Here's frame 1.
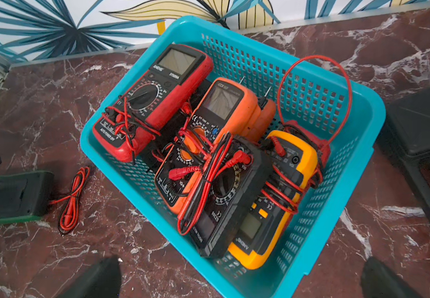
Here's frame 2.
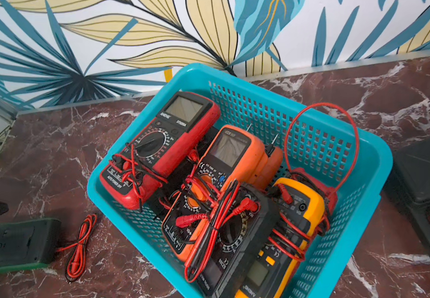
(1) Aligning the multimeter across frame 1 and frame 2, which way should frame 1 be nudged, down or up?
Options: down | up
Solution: down
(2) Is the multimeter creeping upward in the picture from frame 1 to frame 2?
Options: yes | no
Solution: no
